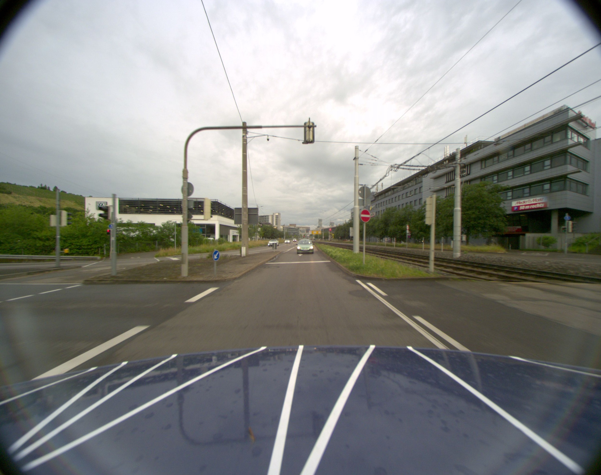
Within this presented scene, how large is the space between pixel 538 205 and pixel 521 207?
229 centimetres

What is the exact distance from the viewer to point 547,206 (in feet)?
101

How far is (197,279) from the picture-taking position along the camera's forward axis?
8.38 m

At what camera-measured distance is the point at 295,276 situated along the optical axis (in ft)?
30.7

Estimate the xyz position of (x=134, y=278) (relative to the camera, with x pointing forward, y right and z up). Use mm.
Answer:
(8842, -6999, -1604)

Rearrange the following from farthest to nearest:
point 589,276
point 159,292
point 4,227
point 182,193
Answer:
1. point 4,227
2. point 589,276
3. point 182,193
4. point 159,292

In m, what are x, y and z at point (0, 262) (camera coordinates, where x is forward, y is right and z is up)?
(17.42, -24.84, -1.83)

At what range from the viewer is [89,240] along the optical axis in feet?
69.6

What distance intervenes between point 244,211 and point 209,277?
10.4 meters

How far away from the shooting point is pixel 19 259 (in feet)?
61.0

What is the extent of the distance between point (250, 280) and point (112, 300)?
14.0 feet

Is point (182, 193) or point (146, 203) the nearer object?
point (182, 193)

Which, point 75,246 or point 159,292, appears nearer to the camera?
point 159,292

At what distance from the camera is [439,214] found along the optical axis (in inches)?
1572

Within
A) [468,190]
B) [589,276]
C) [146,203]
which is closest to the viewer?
[589,276]

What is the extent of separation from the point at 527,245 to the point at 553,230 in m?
4.68

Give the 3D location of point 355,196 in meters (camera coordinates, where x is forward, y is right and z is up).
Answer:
(16.78, 4.29, 3.42)

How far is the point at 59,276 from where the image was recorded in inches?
401

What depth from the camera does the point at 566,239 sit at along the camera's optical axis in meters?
27.0

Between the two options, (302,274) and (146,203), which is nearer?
(302,274)

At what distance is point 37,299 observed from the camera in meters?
6.21

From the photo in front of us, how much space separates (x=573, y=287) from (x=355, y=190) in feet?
39.9

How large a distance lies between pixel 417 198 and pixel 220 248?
2413 inches
